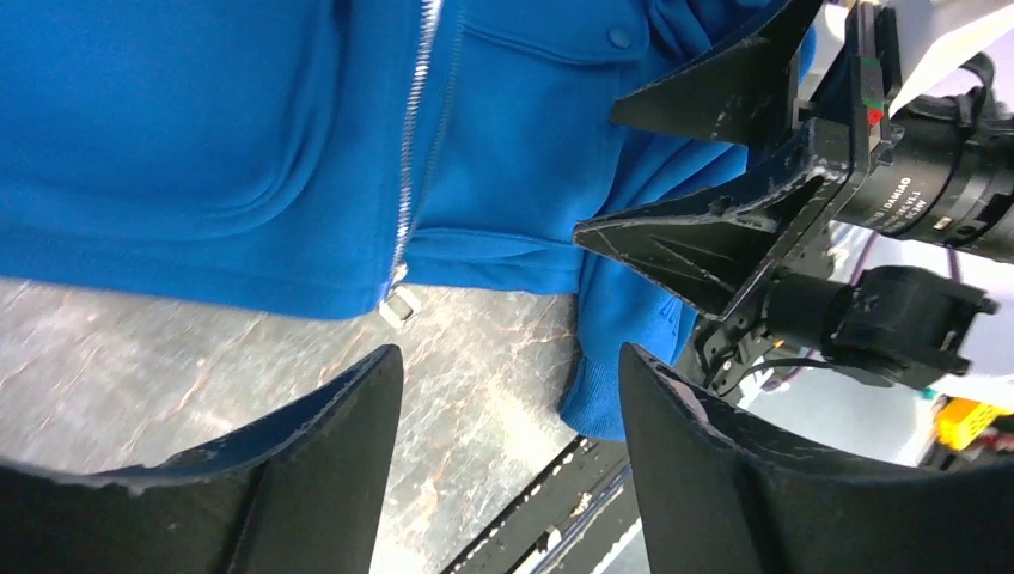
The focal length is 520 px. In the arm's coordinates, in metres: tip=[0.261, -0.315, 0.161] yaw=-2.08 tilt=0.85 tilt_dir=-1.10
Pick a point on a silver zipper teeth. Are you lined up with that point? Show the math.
Silver zipper teeth: at (413, 96)
Where the gripper would land if lowered vertically: (374, 282)
Error right in the picture ≈ 0.019 m
Error up in the picture ≈ 0.086 m
Picture right, in the arm's axes = (cos(yaw), sin(yaw)) = (cos(-2.08), sin(-2.08)) = (-0.487, -0.873)
Picture up, in the arm's axes = (-sin(yaw), cos(yaw)) = (0.873, -0.487)
Move = error right × picture right + error up × picture up = 0.019 × (-0.487, -0.873) + 0.086 × (0.873, -0.487) = (0.066, -0.058) m
Target = tip + move = (0.261, -0.315) + (0.066, -0.058) = (0.327, -0.373) m
Length of the move = √(0.066² + (-0.058)²) = 0.088 m
Lined up (within 0.02 m)? 0.088 ≥ 0.02, so no
